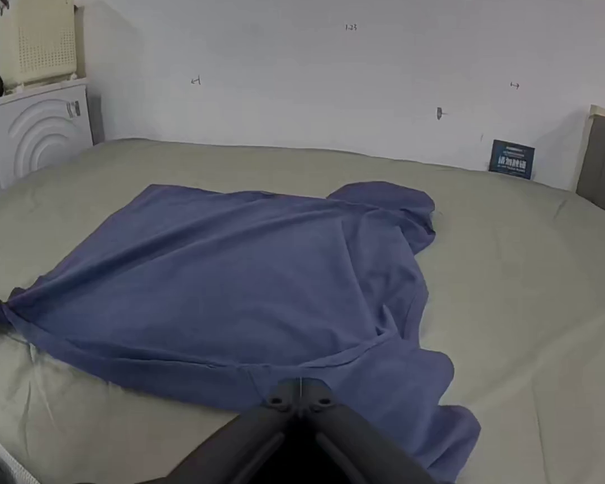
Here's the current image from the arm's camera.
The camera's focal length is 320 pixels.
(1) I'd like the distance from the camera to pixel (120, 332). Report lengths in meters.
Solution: approx. 0.320 m
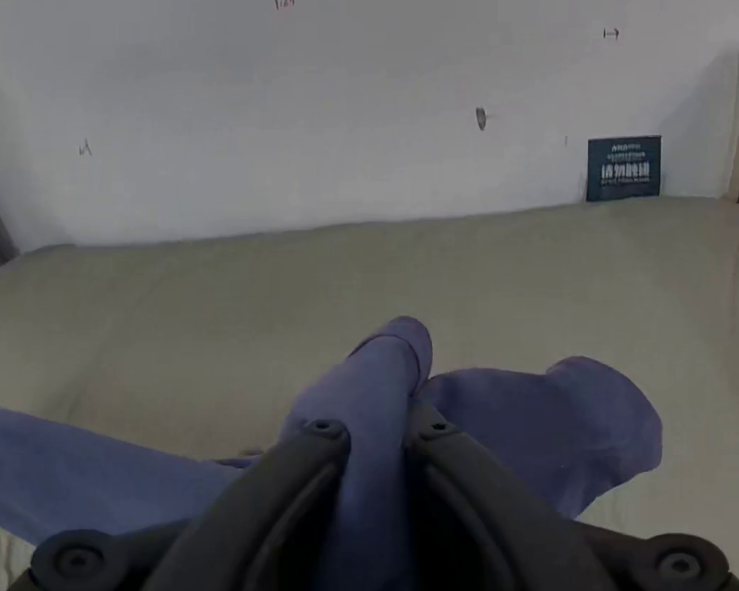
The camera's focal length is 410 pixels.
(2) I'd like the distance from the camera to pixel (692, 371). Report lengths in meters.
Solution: approx. 0.367 m
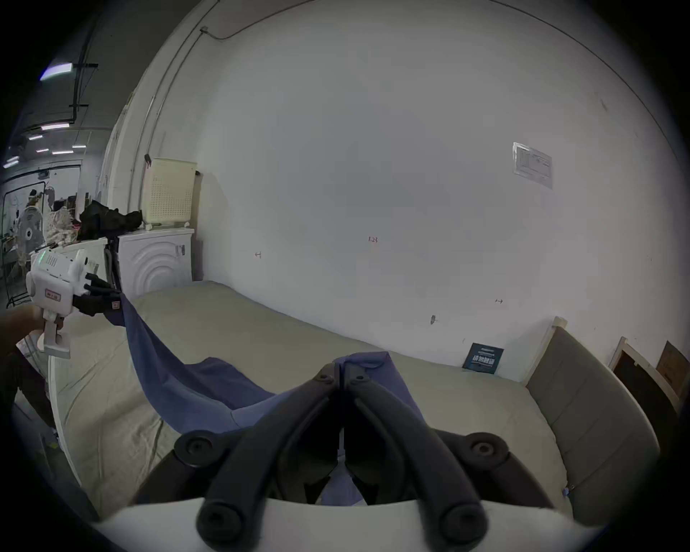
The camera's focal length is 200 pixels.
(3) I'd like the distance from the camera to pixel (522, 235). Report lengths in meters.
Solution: approx. 0.631 m
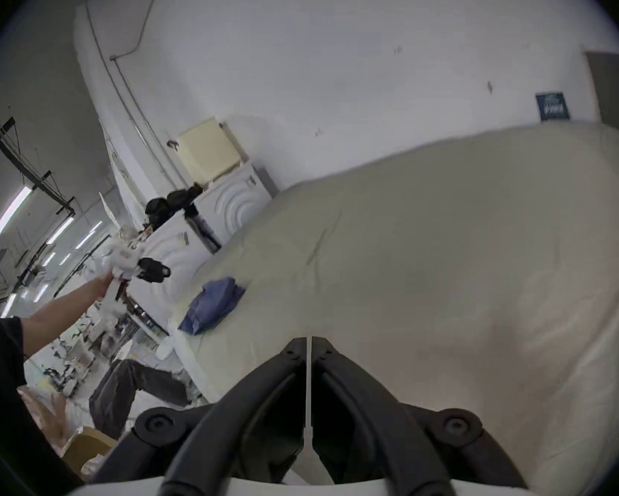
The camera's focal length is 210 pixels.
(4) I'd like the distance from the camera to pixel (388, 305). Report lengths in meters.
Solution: approx. 0.302 m
